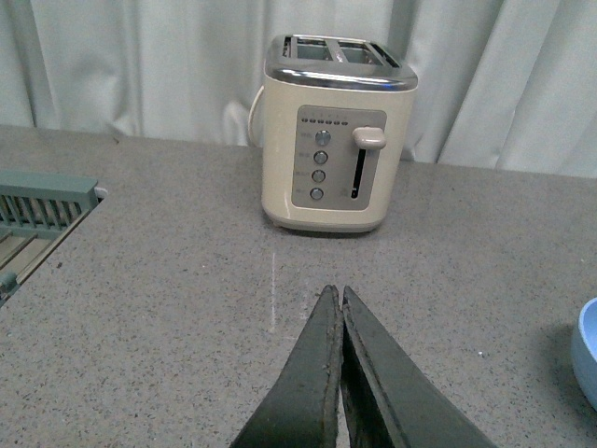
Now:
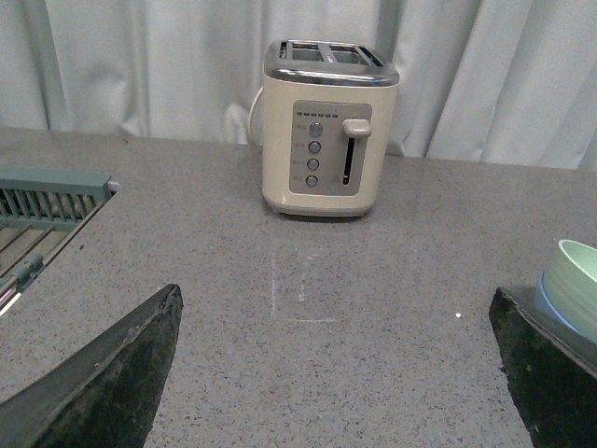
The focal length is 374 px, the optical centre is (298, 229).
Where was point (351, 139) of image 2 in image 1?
[362, 150]
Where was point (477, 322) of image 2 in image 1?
[502, 362]
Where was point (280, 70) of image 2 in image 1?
[283, 70]
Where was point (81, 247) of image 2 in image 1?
[59, 265]
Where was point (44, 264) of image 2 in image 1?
[18, 283]
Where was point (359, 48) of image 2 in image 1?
[371, 44]
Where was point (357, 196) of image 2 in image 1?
[367, 211]
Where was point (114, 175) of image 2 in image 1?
[101, 180]
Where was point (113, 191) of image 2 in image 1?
[100, 198]
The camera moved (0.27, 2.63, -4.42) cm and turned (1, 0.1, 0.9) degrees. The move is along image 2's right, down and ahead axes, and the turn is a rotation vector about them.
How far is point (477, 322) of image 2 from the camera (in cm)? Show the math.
Match in image 1: (502, 362)
Lens distortion: small
With the camera's turn undone = (502, 362) rotated by (-1, -0.1, -0.9) degrees = (505, 366)
Disparity in y = 366 - 322 = 44 px
Pixels from centre = 366 - 229 = 137 px
Depth = (focal length · move down - pixels from centre · move ahead) / disparity = (374 · 2.63 - 137 · (-4.42)) / 44 = (983.62 - (-605.54)) / 44 = 1589.16 / 44 = 36.1 cm
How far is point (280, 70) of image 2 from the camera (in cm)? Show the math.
Match in image 1: (283, 70)
Lens distortion: small
With the camera's turn undone = (283, 70) rotated by (-1, -0.1, -0.9) degrees = (280, 78)
Disparity in y = 78 - 70 = 8 px, too small to triangulate
Depth by eye ≈ 39.2 cm
